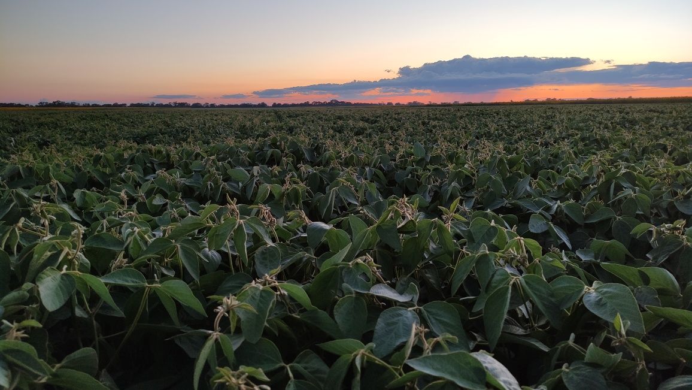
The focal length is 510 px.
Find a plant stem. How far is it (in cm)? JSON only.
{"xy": [131, 327], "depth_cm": 84.4}
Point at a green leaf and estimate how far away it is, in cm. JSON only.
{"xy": [495, 314], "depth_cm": 78.4}
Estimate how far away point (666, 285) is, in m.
0.928
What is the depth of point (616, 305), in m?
0.796
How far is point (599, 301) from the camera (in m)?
0.812
